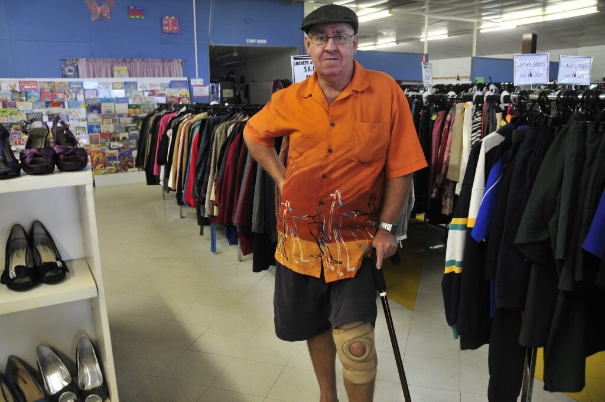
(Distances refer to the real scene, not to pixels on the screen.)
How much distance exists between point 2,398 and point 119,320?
4.93ft

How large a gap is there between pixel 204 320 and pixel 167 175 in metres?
2.41

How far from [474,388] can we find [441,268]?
175 centimetres

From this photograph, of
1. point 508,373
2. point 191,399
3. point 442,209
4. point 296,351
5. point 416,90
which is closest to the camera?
point 508,373

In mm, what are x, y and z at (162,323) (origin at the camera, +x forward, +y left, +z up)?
(3041, 925, -813)

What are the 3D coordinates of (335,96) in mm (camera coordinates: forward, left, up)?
(1801, -131, 410)

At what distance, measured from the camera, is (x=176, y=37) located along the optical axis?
8211 millimetres

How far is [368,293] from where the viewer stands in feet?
5.83

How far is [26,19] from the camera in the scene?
6.98 m

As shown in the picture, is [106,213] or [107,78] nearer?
[106,213]

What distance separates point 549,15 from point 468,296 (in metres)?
11.2

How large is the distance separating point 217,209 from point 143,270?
0.88m

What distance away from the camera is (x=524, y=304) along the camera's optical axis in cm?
175

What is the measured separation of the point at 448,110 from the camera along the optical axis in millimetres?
3588

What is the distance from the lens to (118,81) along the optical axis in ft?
24.3

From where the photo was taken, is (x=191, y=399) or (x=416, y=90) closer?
(x=191, y=399)

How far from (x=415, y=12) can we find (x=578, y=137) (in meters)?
9.59

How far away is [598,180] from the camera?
61.5 inches

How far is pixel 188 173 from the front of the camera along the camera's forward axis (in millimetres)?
4340

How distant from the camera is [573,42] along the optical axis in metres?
14.0

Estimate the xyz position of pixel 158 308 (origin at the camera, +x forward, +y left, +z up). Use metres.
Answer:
(3.27, 1.02, -0.77)

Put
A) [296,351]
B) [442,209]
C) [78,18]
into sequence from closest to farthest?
[296,351], [442,209], [78,18]

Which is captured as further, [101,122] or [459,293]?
[101,122]
